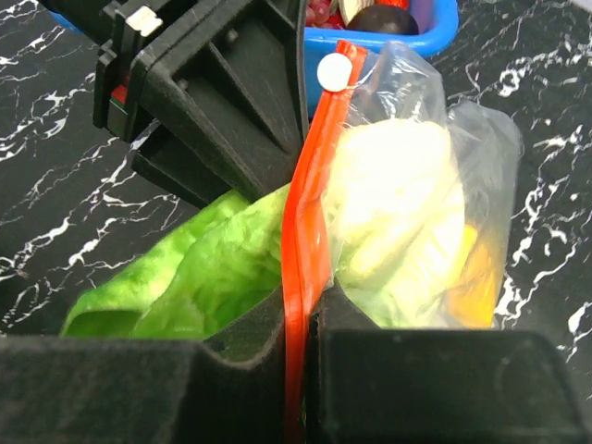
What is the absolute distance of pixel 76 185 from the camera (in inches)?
15.28

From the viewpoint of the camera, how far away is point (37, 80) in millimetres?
445

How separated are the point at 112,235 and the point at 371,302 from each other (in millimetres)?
293

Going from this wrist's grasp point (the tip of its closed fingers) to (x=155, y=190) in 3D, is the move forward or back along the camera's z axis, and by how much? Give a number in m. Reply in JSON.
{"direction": "forward", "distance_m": 0.234}

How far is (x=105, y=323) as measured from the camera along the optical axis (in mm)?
157

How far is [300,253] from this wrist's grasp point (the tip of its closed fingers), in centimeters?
3.9

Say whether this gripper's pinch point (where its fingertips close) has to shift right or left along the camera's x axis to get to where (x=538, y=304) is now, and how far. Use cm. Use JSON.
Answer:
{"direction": "right", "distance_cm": 20.3}

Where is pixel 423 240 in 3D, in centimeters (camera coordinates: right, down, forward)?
(5.0, 0.8, 15.5)

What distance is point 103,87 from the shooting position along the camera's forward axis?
0.14 m

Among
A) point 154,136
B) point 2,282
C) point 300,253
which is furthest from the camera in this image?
point 2,282

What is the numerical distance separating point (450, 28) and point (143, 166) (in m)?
0.24

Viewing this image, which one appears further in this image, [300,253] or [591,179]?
[591,179]

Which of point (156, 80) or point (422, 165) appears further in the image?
point (422, 165)

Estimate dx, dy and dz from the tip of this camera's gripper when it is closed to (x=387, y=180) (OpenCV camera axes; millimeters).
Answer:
(31, -35, 3)

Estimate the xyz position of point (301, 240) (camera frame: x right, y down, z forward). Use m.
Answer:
(0.002, 0.005, 0.115)

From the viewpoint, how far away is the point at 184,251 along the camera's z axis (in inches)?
6.25

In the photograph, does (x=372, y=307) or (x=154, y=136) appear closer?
(x=372, y=307)

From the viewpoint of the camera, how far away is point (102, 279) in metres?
0.35

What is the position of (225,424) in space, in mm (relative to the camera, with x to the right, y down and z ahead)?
(-7, 19, 38)

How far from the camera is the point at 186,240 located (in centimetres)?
16.0

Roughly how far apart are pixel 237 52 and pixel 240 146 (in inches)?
1.39

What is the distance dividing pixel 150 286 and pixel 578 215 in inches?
14.99

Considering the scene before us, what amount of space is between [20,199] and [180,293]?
32.1 cm

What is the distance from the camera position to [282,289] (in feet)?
0.37

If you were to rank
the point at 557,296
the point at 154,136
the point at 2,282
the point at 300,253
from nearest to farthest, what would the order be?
1. the point at 300,253
2. the point at 154,136
3. the point at 557,296
4. the point at 2,282

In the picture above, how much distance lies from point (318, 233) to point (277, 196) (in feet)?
0.08

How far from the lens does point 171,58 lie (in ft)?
0.40
